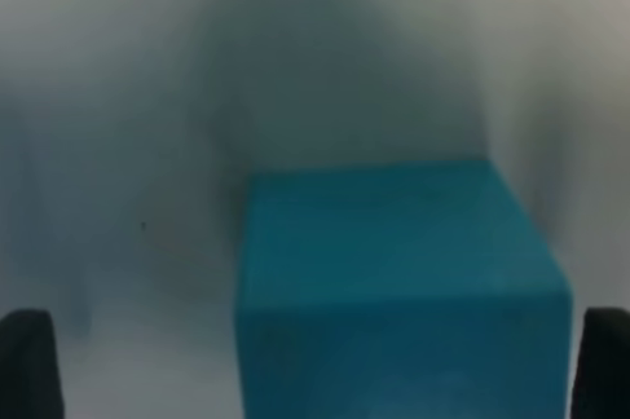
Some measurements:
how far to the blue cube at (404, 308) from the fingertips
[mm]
28 millimetres.

